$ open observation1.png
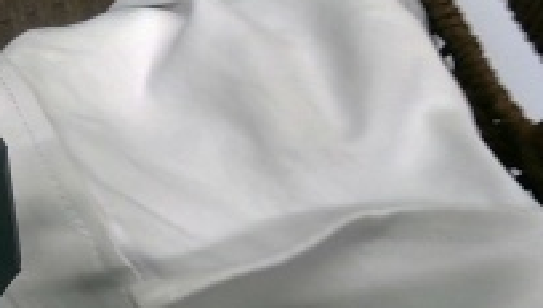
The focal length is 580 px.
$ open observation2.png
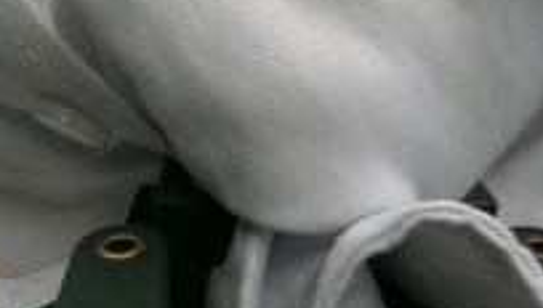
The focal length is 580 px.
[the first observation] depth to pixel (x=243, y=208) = 12.1 centimetres
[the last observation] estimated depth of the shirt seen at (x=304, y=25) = 6.8 centimetres
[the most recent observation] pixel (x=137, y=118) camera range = 8.0 centimetres
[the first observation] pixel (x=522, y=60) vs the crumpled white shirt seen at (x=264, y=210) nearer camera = The crumpled white shirt seen at (x=264, y=210)
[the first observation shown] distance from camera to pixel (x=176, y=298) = 9.9 centimetres
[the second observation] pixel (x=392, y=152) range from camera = 7.3 centimetres
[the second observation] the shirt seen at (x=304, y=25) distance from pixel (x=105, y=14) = 2.4 centimetres
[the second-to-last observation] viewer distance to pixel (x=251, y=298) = 10.4 centimetres
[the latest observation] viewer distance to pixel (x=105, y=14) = 6.9 centimetres
